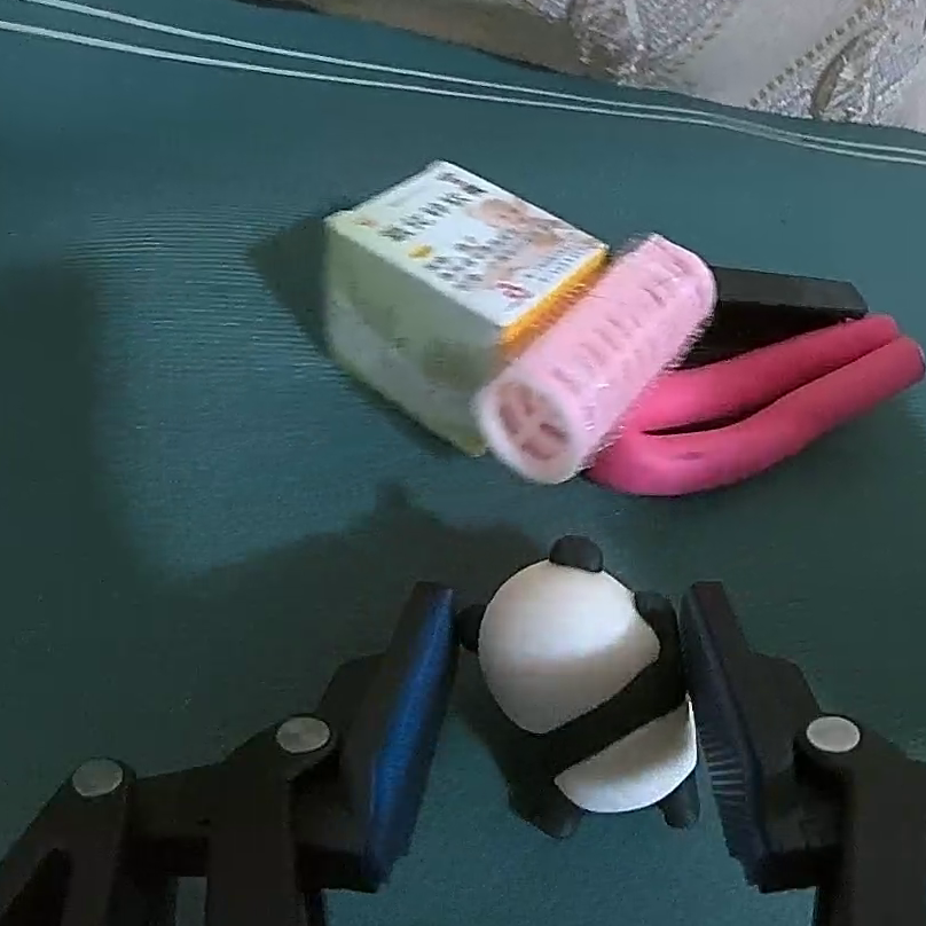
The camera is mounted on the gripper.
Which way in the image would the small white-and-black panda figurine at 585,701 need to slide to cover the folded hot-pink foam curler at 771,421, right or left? Right.
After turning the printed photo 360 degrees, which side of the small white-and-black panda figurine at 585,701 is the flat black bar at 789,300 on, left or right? Right.
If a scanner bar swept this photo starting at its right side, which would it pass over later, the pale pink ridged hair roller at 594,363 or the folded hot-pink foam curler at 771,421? The pale pink ridged hair roller.
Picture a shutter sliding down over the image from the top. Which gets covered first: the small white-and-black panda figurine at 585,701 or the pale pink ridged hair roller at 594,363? The pale pink ridged hair roller.
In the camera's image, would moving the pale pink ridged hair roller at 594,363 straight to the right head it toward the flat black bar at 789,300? Yes.
